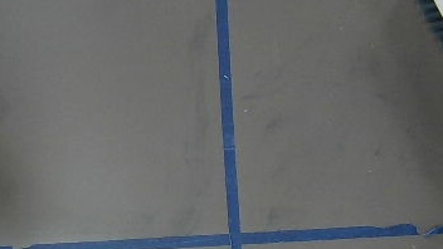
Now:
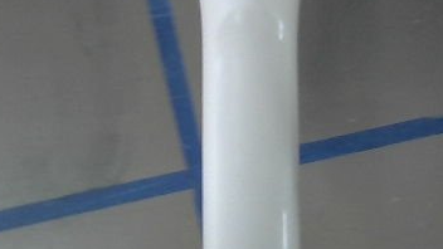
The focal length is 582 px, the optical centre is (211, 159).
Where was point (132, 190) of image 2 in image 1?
[197, 240]
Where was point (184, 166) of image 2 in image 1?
[227, 232]
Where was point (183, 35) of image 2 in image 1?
[237, 160]
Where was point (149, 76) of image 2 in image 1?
[216, 179]
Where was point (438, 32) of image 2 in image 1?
[381, 178]
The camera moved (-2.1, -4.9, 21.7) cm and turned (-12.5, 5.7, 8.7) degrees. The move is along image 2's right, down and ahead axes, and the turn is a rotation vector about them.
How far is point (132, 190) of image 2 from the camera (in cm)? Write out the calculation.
In image 1: (197, 240)
Lens distortion: small
With the camera's turn undone = (197, 240) rotated by (12.5, -5.7, -8.7) degrees = (142, 119)
Parallax in y = 119 - 190 = -71 px
Pixels from centre = 119 - 159 = -40 px
Depth = (focal length * move down - pixels from centre * move ahead) / parallax = (582 * (-4.9) - (-40) * 21.7) / (-71) = (-2851.8 - (-868)) / (-71) = -1983.8 / (-71) = 27.9 cm
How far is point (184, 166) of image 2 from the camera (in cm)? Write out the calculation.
In image 1: (227, 232)
Lens distortion: small
With the camera's turn undone = (227, 232) rotated by (12.5, -5.7, -8.7) degrees = (170, 106)
Parallax in y = 106 - 166 = -60 px
Pixels from centre = 106 - 159 = -53 px
Depth = (focal length * move down - pixels from centre * move ahead) / parallax = (582 * (-4.9) - (-53) * 21.7) / (-60) = (-2851.8 - (-1150.1)) / (-60) = -1701.7 / (-60) = 28.4 cm
